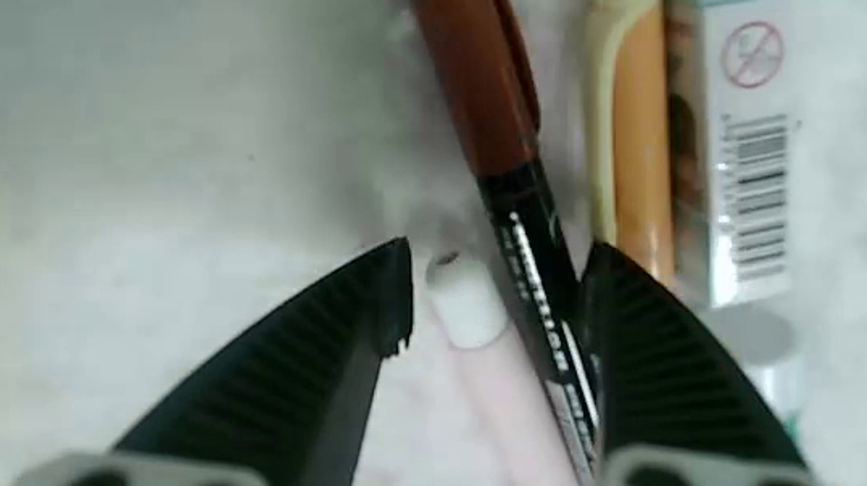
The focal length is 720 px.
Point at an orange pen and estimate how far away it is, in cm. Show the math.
Location: (630, 113)
Endpoints: (584, 100), (668, 97)
Size in pixels = √((668 - 584)² + (100 - 97)²) = 84 px
Actual size ≈ 1.5 cm
Depth = focal length × actual size / size in pixels = 720 × 1.5 / 84 = 12.9 cm
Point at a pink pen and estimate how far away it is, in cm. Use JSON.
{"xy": [484, 380], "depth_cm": 14.1}
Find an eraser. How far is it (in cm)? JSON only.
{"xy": [734, 113], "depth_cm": 12.1}
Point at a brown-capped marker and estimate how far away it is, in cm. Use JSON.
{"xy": [477, 65], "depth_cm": 11.9}
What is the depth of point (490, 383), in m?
0.141
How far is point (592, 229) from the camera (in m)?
0.137
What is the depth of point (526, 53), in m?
0.126
